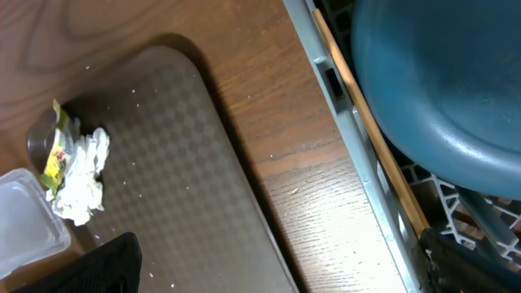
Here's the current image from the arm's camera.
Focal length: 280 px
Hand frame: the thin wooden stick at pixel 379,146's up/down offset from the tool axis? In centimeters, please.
0.2 up

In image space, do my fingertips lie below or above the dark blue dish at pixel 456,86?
below

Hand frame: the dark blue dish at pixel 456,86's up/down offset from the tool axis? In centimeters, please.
4.5 up

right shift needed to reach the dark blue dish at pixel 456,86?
yes

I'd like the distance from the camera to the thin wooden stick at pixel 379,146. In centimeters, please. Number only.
17.7

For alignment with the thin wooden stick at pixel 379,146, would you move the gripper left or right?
right

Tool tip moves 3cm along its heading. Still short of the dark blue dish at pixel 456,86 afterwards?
yes

